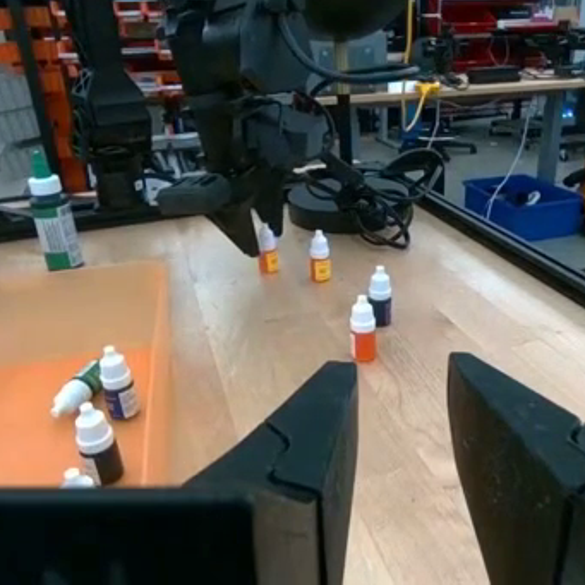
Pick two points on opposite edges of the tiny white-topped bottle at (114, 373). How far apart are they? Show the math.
Physical span: about 4.8 cm
Endpoints: (107, 346), (126, 419)
Span in the image = sqrt((126 - 107)^2 + (419 - 346)^2) = 75 px
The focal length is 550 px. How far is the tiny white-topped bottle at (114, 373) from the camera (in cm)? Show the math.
Distance = focal length * physical span / span in the image = 550 * 4.8 / 75 = 35.2 cm
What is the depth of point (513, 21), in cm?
341.6
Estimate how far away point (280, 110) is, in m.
0.447
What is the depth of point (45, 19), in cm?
225.0
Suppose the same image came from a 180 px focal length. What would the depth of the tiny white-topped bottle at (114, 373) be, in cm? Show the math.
Distance = focal length * physical span / span in the image = 180 * 4.8 / 75 = 11.5 cm
